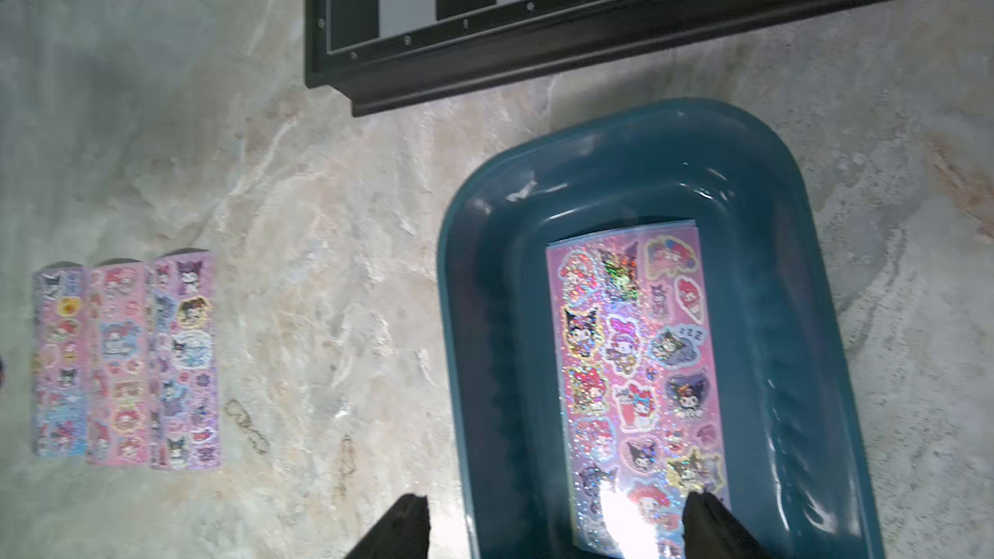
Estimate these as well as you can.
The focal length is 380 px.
<question>With pixel x increasing to the right, is the box at pixel [816, 372]'s x-coordinate minus the image centre's x negative or positive?
[a] negative
[b] positive</question>
<answer>b</answer>
<question>If the image were cropped to keep only x >= width / 2, would the part of the box at pixel [816, 372] be cut out?
[a] no
[b] yes</question>
<answer>a</answer>
